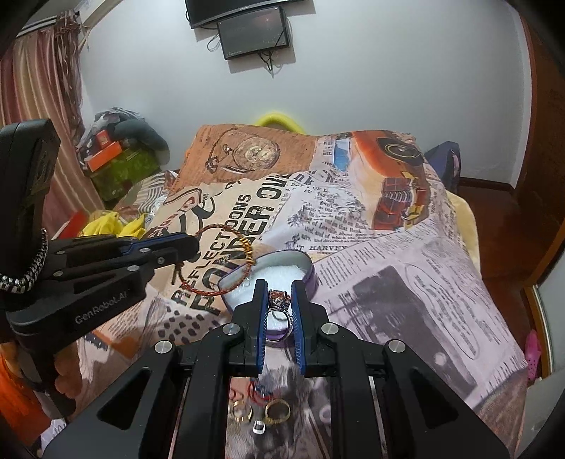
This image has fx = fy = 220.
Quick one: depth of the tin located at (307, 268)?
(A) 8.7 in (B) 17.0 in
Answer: (A) 8.7 in
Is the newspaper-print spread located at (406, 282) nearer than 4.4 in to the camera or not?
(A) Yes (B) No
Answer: (B) No
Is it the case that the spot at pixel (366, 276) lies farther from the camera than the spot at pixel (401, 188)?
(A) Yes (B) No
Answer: (B) No
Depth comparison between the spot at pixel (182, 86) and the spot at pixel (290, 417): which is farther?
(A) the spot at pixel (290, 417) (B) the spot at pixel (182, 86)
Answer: (B) the spot at pixel (182, 86)
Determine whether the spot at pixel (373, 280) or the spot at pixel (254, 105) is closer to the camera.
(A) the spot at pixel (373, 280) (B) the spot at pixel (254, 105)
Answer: (A) the spot at pixel (373, 280)
